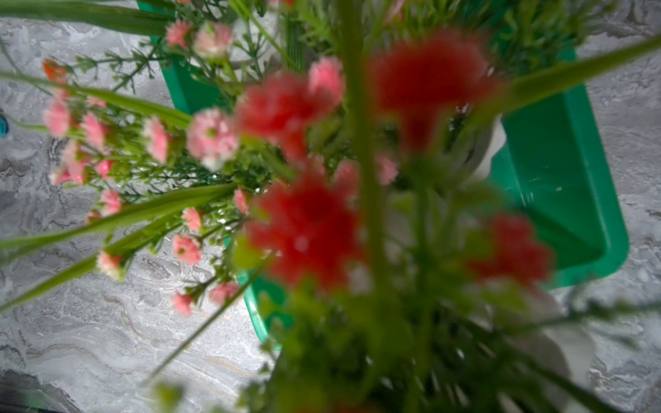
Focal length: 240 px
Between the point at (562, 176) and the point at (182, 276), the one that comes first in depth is the point at (562, 176).
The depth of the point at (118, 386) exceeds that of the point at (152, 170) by 8.4 in.
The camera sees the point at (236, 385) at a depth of 10.7 in.
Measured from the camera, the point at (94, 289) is 11.3 in away.
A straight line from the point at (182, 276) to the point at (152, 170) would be 8.7 in long.
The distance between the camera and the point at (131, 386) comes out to 11.7 in.
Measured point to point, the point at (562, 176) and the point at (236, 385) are 13.9 in apart.
